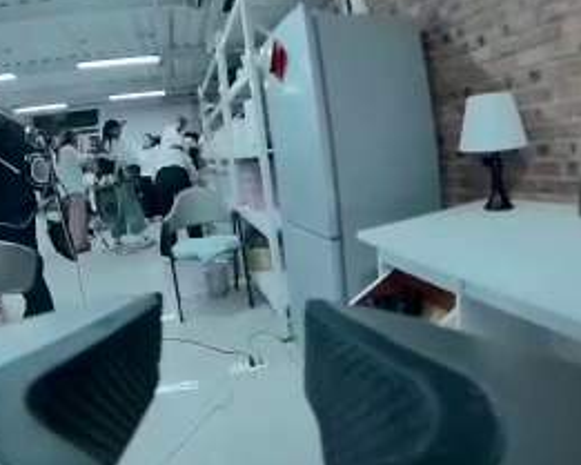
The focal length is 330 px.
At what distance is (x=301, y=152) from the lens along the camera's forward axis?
1.27 m

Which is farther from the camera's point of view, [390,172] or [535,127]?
[390,172]

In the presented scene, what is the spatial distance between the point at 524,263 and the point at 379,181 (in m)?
0.65

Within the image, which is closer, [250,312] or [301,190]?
[301,190]

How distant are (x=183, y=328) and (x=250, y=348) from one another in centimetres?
49.6

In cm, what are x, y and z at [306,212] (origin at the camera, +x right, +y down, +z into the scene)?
(6.2, -7.7, 134.7)

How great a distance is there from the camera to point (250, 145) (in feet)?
6.31

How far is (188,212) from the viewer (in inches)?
90.62

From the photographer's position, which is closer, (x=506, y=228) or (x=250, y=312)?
(x=506, y=228)

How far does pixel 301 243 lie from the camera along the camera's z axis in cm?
146.3

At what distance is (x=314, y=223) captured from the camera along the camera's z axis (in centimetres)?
130.0

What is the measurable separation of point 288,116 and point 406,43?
577 mm

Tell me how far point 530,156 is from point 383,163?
1.684 ft

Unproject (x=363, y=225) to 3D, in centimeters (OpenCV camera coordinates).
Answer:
(26.8, -2.0, 125.2)

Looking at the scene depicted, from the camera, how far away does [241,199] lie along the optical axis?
8.196ft

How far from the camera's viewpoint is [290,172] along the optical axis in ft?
4.66

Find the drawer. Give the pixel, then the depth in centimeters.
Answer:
(406, 292), 98.4 centimeters

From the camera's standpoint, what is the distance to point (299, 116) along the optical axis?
4.016ft
